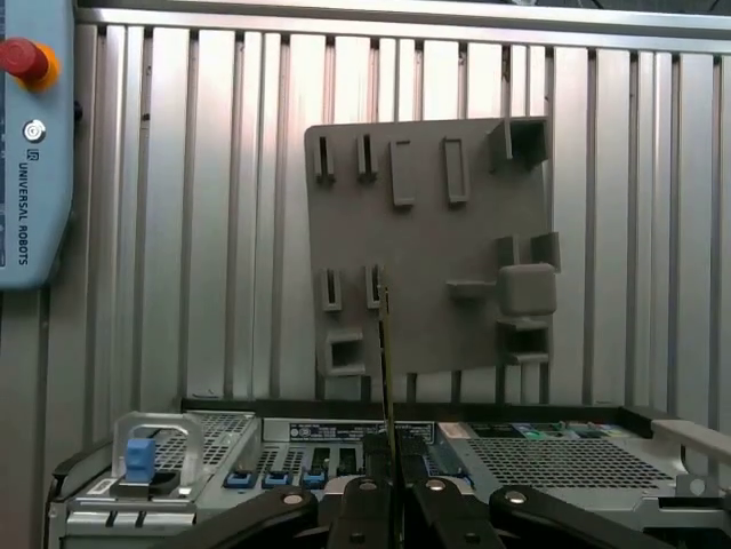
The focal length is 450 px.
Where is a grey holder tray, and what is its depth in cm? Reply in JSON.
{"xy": [435, 205], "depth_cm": 39.2}
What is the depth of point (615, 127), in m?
0.41
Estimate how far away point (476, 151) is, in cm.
39.6
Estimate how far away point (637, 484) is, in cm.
26.3
